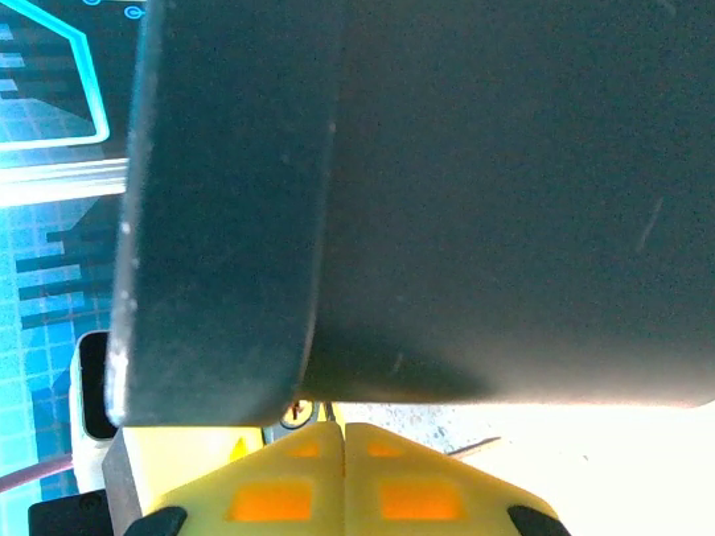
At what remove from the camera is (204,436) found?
11.4 centimetres

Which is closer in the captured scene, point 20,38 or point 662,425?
point 662,425

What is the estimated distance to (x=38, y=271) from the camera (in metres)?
0.74

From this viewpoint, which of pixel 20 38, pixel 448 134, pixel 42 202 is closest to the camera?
pixel 448 134

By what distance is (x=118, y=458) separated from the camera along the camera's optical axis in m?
0.13

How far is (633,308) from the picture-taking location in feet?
0.21

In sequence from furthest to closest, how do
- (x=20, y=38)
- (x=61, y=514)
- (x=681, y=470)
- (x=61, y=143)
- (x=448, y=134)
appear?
(x=61, y=143) → (x=20, y=38) → (x=61, y=514) → (x=681, y=470) → (x=448, y=134)

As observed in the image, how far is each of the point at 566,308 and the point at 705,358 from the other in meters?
0.02

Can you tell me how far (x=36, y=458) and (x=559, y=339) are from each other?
0.80m

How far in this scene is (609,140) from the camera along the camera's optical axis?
0.194 feet

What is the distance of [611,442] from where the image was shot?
0.429 feet

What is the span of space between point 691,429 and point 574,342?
6.9 cm

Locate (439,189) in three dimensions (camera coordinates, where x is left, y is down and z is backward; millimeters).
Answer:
(-9, -8, -56)

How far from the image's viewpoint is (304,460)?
0.08 m

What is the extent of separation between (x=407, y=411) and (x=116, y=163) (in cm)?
71.2

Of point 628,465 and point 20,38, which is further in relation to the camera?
point 20,38

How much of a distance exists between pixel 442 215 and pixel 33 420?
2.617ft

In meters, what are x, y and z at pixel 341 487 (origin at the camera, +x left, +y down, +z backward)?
(0.002, 0.029, -0.069)

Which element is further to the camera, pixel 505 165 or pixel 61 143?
pixel 61 143

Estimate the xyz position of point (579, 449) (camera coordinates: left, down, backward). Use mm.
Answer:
(-60, 49, -142)

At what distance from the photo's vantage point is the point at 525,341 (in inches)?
2.44

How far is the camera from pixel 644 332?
6.4 cm

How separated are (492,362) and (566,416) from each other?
0.10m
